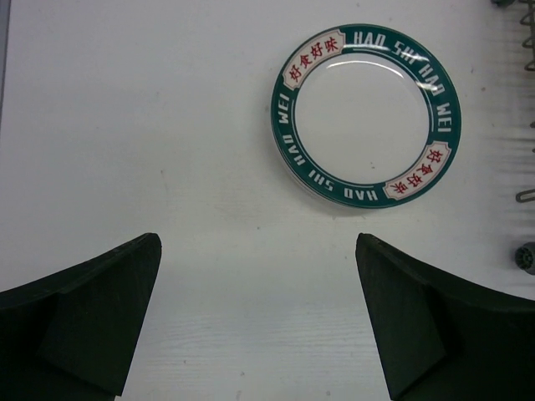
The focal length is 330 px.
1. How deep is the plate near column 366, row 110 relative to the fingertips, in the gripper's pointing direction, in m? Roughly is fine.
0.23
2. How far forward of the tool tip is the small wheel near column 521, row 254, along the tool axis, in m? Roughly is fine.
0.10
3. Tell me which way, left or right, the TCP should go for the plate near column 366, row 110.
right
4. Is the small wheel near column 521, row 254 located at the right of the gripper, in this picture? (Y/N)
Y
